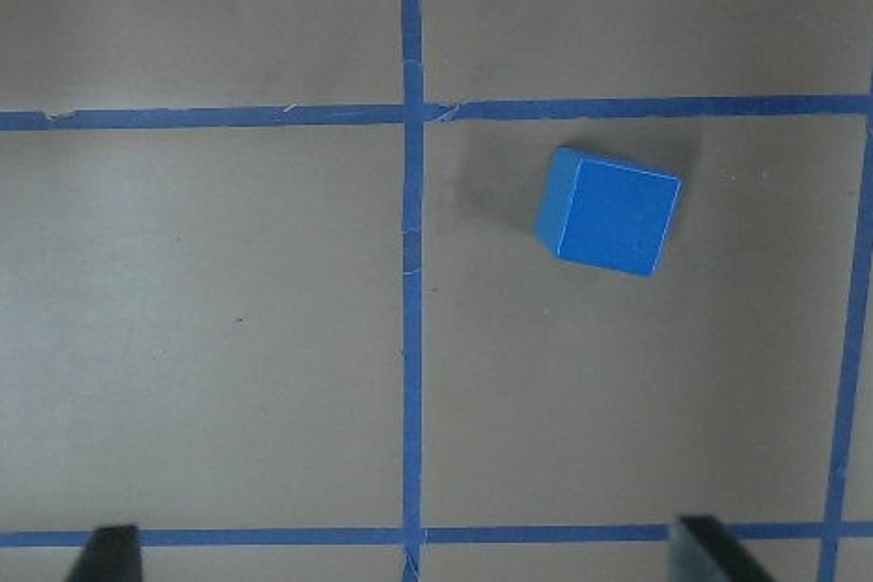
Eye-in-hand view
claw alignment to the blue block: 4.4 inches right / 1.5 inches up
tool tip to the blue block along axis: 9.8 inches
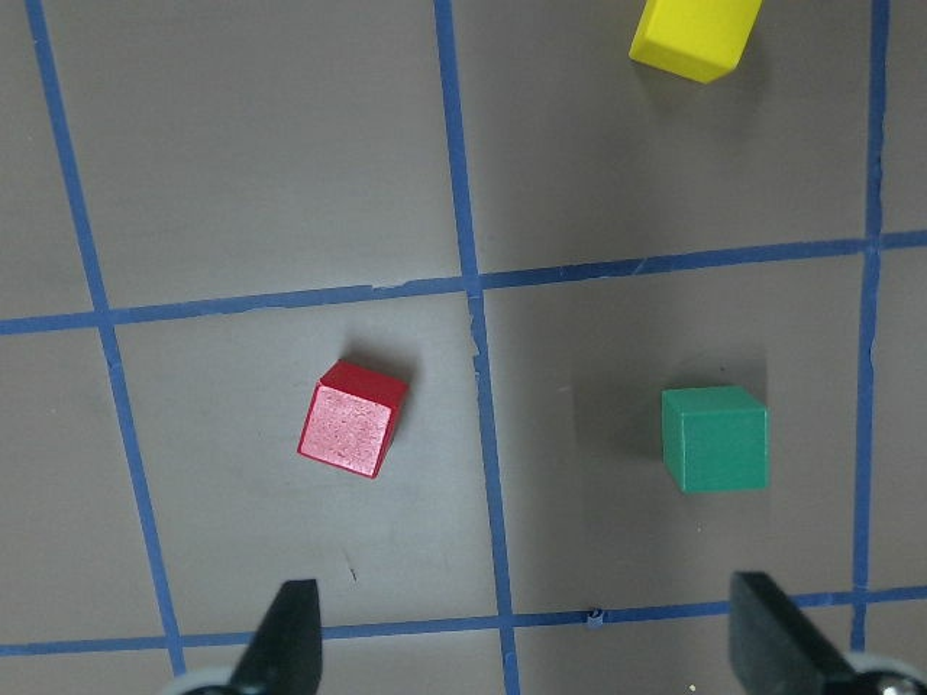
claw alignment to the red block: 3.1 inches left / 0.1 inches up
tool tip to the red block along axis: 8.7 inches
